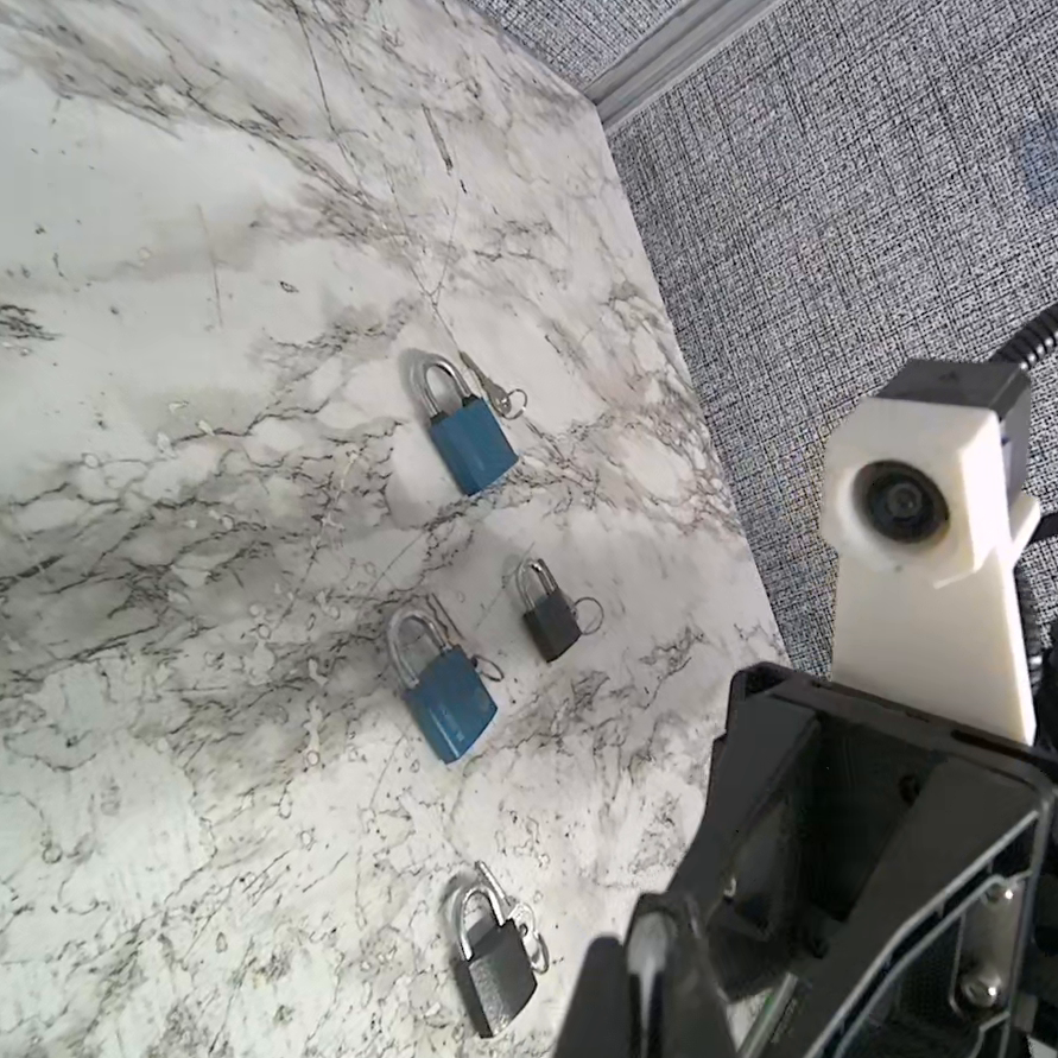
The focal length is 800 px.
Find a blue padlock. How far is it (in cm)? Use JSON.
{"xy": [449, 696], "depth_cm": 34.2}
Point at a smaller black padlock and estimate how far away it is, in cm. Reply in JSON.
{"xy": [551, 616], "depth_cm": 42.9}
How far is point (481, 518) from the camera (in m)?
0.42
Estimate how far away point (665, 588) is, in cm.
57.1
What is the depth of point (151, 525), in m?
0.27
